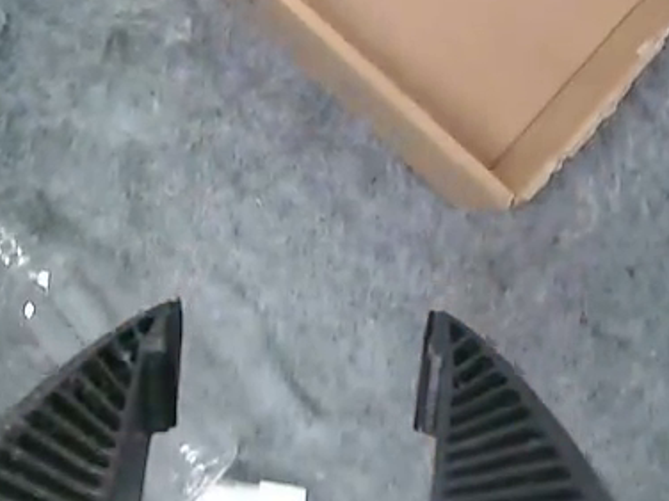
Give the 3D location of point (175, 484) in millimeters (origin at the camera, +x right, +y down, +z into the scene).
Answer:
(-58, 84, 291)

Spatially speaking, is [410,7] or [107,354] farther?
[410,7]

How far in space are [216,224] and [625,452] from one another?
0.585 ft

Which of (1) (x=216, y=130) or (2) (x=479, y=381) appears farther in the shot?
(1) (x=216, y=130)

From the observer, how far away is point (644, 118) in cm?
32.4

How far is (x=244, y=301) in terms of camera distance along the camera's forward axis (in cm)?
29.6

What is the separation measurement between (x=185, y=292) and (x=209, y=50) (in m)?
0.091

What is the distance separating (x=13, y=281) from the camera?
284 mm

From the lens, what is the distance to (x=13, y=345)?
284 millimetres

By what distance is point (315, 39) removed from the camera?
0.826 feet

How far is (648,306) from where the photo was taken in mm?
323

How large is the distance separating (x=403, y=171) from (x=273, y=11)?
0.081 m

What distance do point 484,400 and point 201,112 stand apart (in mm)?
208

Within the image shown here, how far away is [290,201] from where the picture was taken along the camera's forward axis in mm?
299

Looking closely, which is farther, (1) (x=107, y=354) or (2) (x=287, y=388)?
(2) (x=287, y=388)

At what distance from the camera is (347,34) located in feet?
0.995

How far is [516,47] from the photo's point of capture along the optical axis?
12.34 inches

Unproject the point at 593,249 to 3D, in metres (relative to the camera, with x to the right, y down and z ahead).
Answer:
(0.100, -0.001, 0.320)

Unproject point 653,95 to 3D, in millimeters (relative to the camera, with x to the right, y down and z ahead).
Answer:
(125, -62, 324)

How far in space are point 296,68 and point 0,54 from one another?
0.109m

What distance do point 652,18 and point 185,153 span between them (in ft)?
0.576
